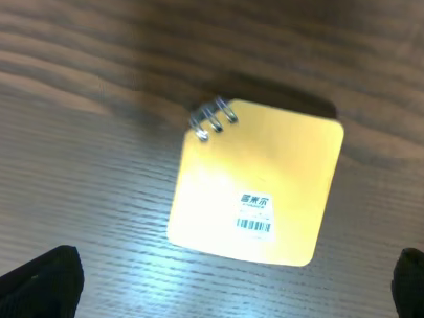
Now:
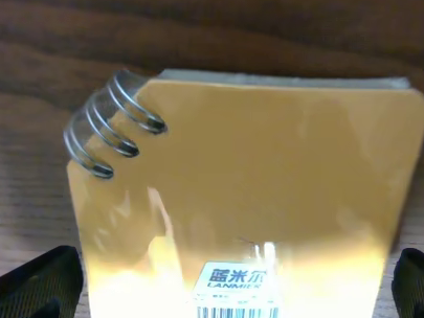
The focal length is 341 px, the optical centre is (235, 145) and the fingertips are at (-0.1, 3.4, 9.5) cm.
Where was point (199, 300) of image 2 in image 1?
[234, 214]
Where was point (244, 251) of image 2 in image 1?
[259, 187]
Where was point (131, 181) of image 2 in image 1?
[216, 144]
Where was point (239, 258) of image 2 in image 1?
[256, 189]
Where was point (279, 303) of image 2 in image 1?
[271, 221]
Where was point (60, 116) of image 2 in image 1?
[173, 106]
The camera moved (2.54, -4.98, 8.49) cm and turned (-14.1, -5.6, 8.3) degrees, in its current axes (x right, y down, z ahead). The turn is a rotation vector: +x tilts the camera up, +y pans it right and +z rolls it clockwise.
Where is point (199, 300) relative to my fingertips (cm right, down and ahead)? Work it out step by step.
In image 1: (234, 214)
Lens distortion: small
Without the rotation = (234, 214) rotated by (14.1, 5.6, -8.3) degrees = (271, 127)
Disparity in y = 127 − 300 = -173 px
Pixels from centre = 127 − 145 = -18 px
Depth = (focal length × move down − pixels from centre × move ahead) ÷ disparity = (341 × (-4.98) − (-18) × 8.49) ÷ (-173) = (-1698.18 − (-152.82)) ÷ (-173) = -1545.36 ÷ (-173) = 8.9 cm
Right of the camera = (x − centre x) × depth ÷ focal length = (199 − 235) × 8.9 ÷ 341 = -0.9 cm
Down from the camera = (y − centre y) × depth ÷ focal length = (300 − 145) × 8.9 ÷ 341 = 4.0 cm
Offset = (right, down, depth) − fingertips = (-0.9, 4.0, 8.9) − (-0.1, 3.4, 9.5) = (-0.8, 0.6, -0.6) cm
Between the fingers? yes
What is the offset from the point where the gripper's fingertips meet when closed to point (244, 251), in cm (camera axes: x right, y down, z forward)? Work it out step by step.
In image 1: (259, 187)
Lens distortion: small
Without the rotation = (259, 187) rotated by (14.1, 5.6, -8.3) degrees = (293, 96)
Disparity in y = 96 − 251 = -155 px
Pixels from centre = 96 − 145 = -49 px
Depth = (focal length × move down − pixels from centre × move ahead) ÷ disparity = (341 × (-4.98) − (-49) × 8.49) ÷ (-155) = (-1698.18 − (-416.01)) ÷ (-155) = -1282.17 ÷ (-155) = 8.3 cm
Right of the camera = (x − centre x) × depth ÷ focal length = (244 − 235) × 8.3 ÷ 341 = 0.2 cm
Down from the camera = (y − centre y) × depth ÷ focal length = (251 − 145) × 8.3 ÷ 341 = 2.6 cm
Offset = (right, down, depth) − fingertips = (0.2, 2.6, 8.3) − (-0.1, 3.4, 9.5) = (0.3, -0.8, -1.2) cm
Between the fingers? maybe
